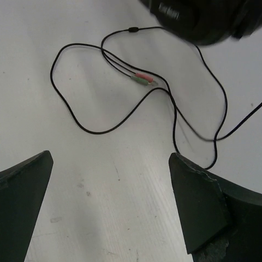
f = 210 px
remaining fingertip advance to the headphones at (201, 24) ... 115 millimeters.
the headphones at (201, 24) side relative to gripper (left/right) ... Right.
